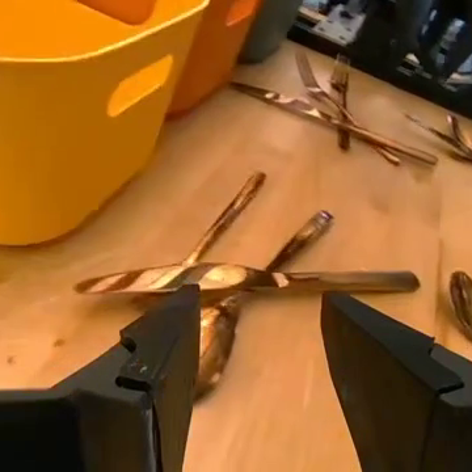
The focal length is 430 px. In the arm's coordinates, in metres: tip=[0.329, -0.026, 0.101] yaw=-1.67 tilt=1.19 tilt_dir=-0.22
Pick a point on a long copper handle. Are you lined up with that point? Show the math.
Long copper handle: at (255, 182)
Spot straight below the gripper: (180, 465)
Gap right in the image ≈ 0.040 m
Gap up in the image ≈ 0.208 m
Image right, in the arm's axes = (cos(yaw), sin(yaw)) = (cos(-1.67), sin(-1.67)) = (-0.099, -0.995)
Image up, in the arm's axes = (-sin(yaw), cos(yaw)) = (0.995, -0.099)
Move = gap right × image right + gap up × image up = 0.040 × (-0.099, -0.995) + 0.208 × (0.995, -0.099) = (0.203, -0.060) m
Target = tip + move = (0.329, -0.026) + (0.203, -0.060) = (0.532, -0.086) m
Length of the move = √(0.203² + (-0.060)²) = 0.212 m
Lined up (within 0.02 m)? 0.212 ≥ 0.02, so no
